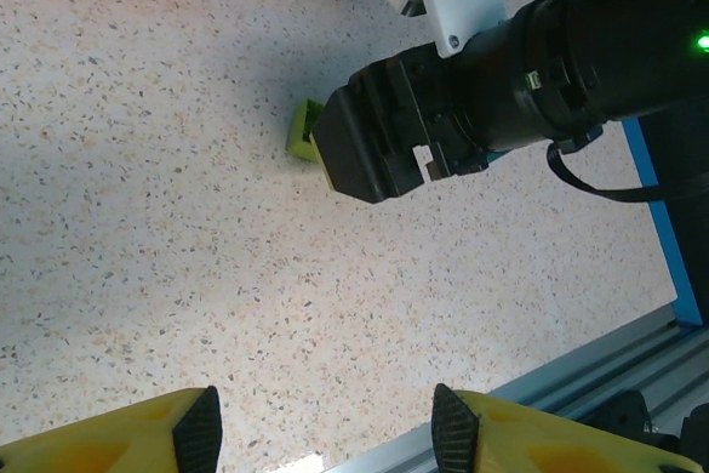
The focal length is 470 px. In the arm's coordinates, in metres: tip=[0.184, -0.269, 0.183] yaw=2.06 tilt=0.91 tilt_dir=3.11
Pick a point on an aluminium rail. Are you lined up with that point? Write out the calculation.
Aluminium rail: pixel (413, 462)
Where the gripper would land if lowered straight down: (142, 389)
Gap right in the image ≈ 0.176 m
Gap up in the image ≈ -0.047 m
Image right, in the arm's axes = (cos(yaw), sin(yaw)) = (cos(2.06), sin(2.06)) = (-0.470, 0.883)
Image up, in the arm's axes = (-sin(yaw), cos(yaw)) = (-0.883, -0.470)
Move = gap right × image right + gap up × image up = 0.176 × (-0.470, 0.883) + (-0.047) × (-0.883, -0.470) = (-0.041, 0.177) m
Target = tip + move = (0.184, -0.269) + (-0.041, 0.177) = (0.143, -0.092) m
Distance to move = √((-0.041)² + 0.177²) = 0.182 m
Lined up (within 0.02 m)? 0.182 ≥ 0.02, so no
